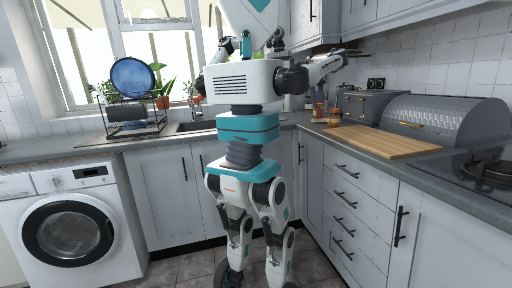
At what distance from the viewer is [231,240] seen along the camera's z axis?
120.8 centimetres

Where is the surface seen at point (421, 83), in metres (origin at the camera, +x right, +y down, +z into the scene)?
(0.933, -0.341, 1.236)

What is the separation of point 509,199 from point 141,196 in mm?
1597

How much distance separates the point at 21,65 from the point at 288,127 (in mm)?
1951

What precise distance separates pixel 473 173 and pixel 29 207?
6.302 ft

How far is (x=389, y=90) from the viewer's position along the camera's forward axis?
1.309 meters

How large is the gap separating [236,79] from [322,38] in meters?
0.801

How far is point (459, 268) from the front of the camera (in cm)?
60.4

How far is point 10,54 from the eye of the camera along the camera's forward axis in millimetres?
1539

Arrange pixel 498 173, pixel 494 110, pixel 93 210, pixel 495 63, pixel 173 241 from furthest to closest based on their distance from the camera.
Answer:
pixel 173 241 → pixel 93 210 → pixel 495 63 → pixel 494 110 → pixel 498 173

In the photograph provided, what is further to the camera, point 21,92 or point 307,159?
point 21,92

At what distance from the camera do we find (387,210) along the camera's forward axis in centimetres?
82.3

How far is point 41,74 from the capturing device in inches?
68.08

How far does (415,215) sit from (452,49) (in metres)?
0.890

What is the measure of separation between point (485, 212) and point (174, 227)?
1541mm

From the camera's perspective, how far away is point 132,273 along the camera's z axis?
4.645 ft

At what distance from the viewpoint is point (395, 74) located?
1.393m

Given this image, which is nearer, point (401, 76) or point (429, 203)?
point (429, 203)

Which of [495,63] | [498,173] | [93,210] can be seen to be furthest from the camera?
[93,210]

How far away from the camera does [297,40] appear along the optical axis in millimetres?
1677

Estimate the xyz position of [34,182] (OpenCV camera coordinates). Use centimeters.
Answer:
(-116.2, 20.2, 115.1)

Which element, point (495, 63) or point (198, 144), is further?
point (198, 144)

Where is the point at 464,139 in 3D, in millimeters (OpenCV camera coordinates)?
(805, -17, 847)
